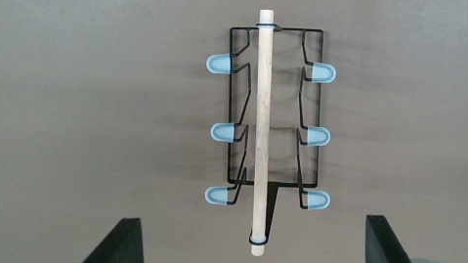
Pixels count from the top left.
Vertically, in the tool's frame, how far is it from the tool tip's line to the rod?
A: up 11 centimetres
B: down 11 centimetres
A
Camera distance of the rod?
A: 22 centimetres
B: 61 centimetres
C: 36 centimetres
D: 13 centimetres
C
